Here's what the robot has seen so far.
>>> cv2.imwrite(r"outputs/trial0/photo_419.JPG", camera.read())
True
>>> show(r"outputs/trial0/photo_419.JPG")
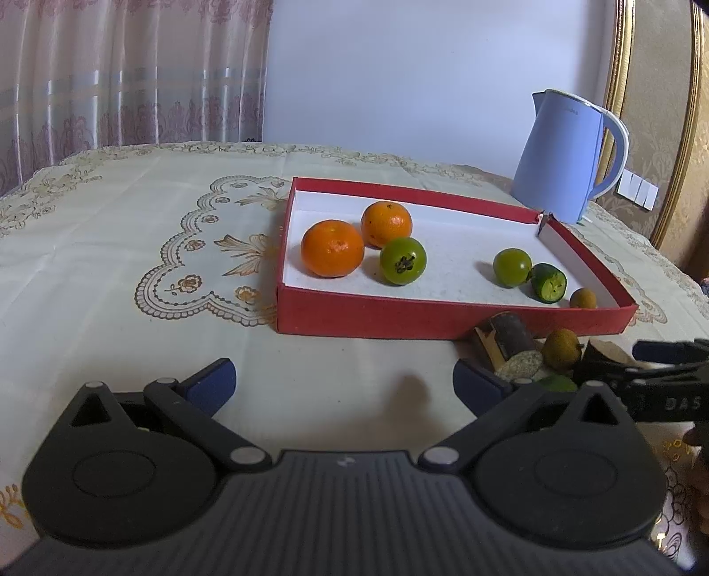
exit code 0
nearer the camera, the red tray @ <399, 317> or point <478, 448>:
point <478, 448>
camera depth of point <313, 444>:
13.2 centimeters
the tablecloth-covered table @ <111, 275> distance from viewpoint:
20.5 centimeters
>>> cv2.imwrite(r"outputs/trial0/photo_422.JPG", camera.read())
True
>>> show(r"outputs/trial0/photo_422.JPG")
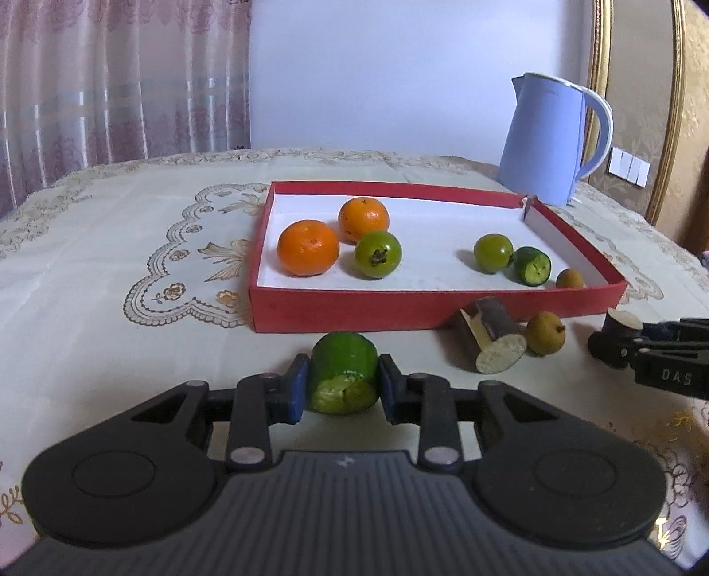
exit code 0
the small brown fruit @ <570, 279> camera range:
23.8 centimeters
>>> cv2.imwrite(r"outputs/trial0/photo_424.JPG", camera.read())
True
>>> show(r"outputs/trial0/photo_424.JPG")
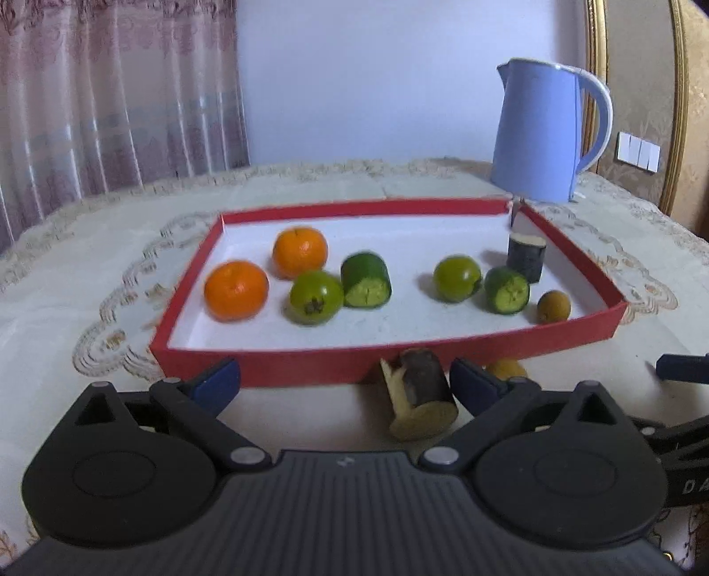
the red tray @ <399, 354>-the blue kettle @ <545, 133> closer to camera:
the red tray
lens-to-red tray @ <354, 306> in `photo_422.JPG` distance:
18.5 centimeters
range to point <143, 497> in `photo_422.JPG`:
4.2 centimeters
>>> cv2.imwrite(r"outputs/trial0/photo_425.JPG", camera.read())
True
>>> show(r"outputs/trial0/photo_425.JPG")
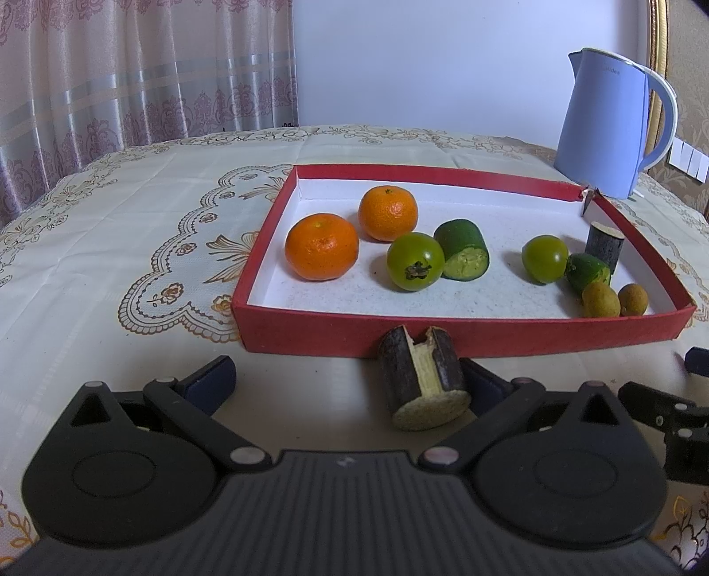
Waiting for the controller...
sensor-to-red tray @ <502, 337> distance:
14.4 centimeters
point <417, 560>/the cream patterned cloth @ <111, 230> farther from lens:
the cream patterned cloth @ <111, 230>
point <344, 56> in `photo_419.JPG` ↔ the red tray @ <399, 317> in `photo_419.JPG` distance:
115.6 centimeters
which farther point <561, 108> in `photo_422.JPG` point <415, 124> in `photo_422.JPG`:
point <415, 124> in `photo_422.JPG`
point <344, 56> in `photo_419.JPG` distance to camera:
99.0 centimeters
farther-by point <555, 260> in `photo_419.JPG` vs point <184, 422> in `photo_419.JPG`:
26.3 centimeters
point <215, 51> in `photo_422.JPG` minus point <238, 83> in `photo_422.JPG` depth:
-17.1 centimeters
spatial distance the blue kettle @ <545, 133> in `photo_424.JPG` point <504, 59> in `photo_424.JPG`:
64.2 centimeters
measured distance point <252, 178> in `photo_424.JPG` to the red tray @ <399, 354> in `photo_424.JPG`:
44.8 centimeters
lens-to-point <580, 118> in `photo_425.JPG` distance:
36.9 centimeters
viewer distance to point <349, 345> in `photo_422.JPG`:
14.1 centimeters
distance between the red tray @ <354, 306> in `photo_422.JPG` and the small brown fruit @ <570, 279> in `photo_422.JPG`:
19.7 centimeters
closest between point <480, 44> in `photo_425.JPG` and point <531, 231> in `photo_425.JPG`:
point <531, 231> in `photo_425.JPG`
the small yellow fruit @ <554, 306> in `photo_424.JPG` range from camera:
19.7 centimeters
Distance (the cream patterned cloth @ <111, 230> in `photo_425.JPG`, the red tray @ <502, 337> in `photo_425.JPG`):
34.6 centimeters
